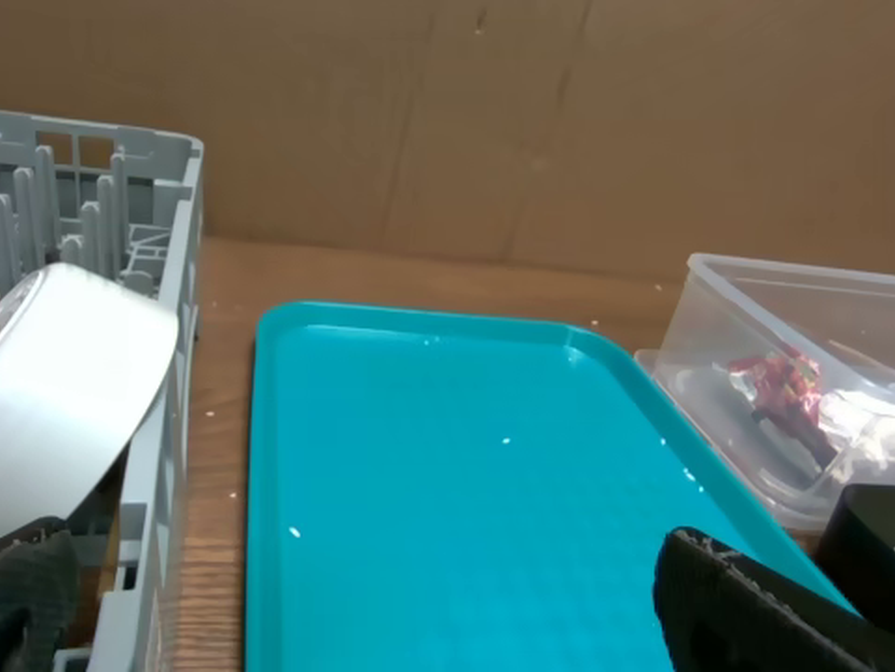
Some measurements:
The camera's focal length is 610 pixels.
1. Would a 10 cm advance of the TCP along its approach vector fall short of the teal tray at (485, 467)? True or false?
True.
2. Estimate how far the teal tray sits to the left or right of the gripper tips. Measure in centimetres. Roughly is fine.
7 cm to the right or so.
